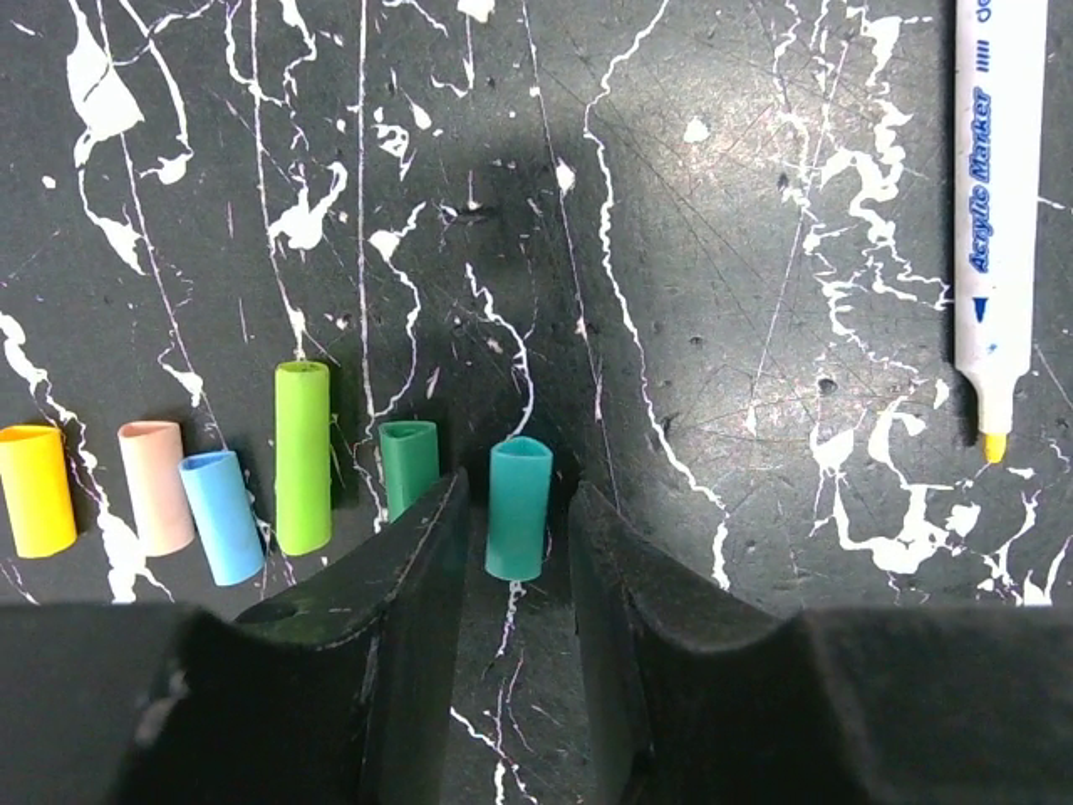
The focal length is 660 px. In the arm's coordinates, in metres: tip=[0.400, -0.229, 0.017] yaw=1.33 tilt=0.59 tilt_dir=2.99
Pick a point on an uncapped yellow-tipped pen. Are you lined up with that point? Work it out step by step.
Uncapped yellow-tipped pen: pixel (991, 218)
Spot straight below the gripper: (516, 490)
Gap right in the image ≈ 0.088 m
Gap up in the image ≈ 0.060 m
Image right, in the arm's axes = (cos(yaw), sin(yaw)) = (cos(1.33), sin(1.33)) = (0.238, 0.971)
Image up, in the arm's axes = (-sin(yaw), cos(yaw)) = (-0.971, 0.238)
Move = gap right × image right + gap up × image up = 0.088 × (0.238, 0.971) + 0.060 × (-0.971, 0.238) = (-0.037, 0.100) m
Goal = tip + move = (0.400, -0.229) + (-0.037, 0.100) = (0.363, -0.129) m
Distance to move = √((-0.037)² + 0.100²) = 0.107 m
Lined up (within 0.02 m)? 0.107 ≥ 0.02, so no
